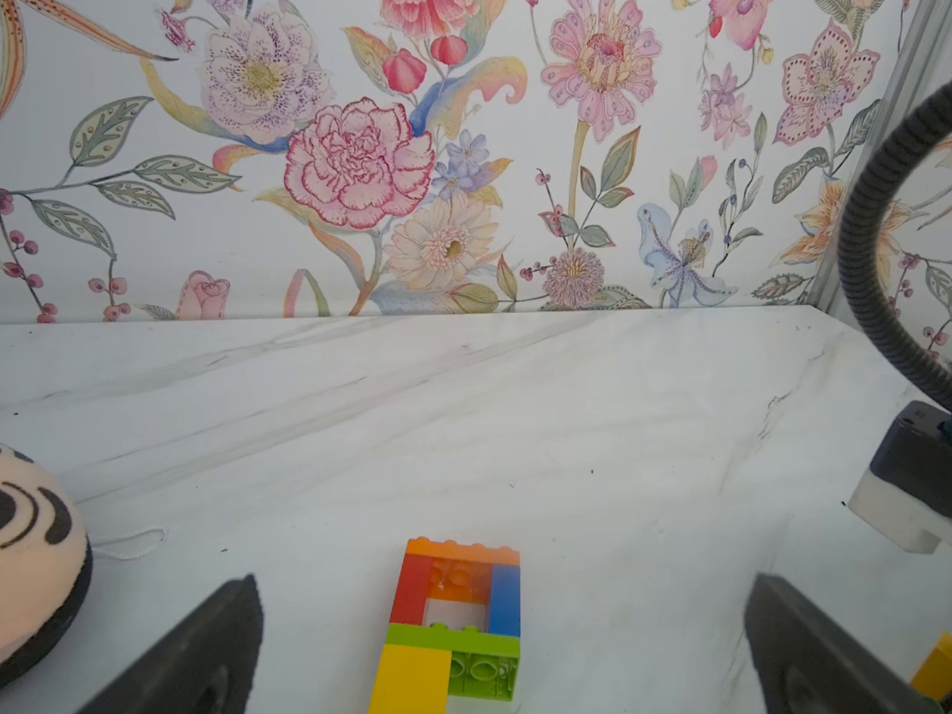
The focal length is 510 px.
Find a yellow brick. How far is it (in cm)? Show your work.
Location: (409, 693)
Endpoints: (372, 692), (447, 701)
Size in the image = sqrt((447 - 372)^2 + (701 - 692)^2) = 76 px
Real size ≈ 3.1 cm
Depth = focal length * real size / size in the image = 510 * 3.1 / 76 = 20.8 cm
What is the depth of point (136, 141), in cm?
47.8
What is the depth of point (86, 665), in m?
0.237
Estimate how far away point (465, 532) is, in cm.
33.3
